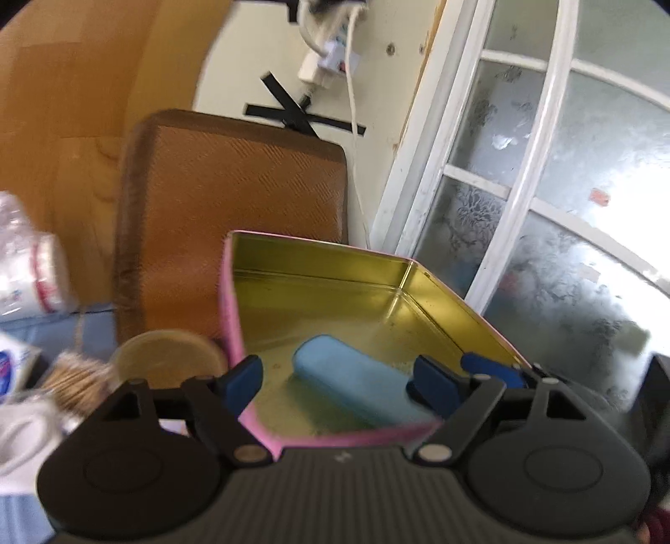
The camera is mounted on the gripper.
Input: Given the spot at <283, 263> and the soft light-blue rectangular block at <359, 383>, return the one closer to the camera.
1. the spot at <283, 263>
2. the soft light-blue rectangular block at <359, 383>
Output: 2
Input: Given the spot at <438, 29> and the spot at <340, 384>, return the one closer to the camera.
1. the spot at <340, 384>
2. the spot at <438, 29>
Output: 1
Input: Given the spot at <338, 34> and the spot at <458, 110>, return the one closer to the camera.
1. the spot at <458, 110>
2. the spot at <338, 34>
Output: 2
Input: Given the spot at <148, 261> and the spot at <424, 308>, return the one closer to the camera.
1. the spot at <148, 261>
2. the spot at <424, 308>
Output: 1
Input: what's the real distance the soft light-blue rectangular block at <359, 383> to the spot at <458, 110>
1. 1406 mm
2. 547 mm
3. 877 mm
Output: 2
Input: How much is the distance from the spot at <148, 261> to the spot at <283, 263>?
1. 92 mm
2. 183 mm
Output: 2
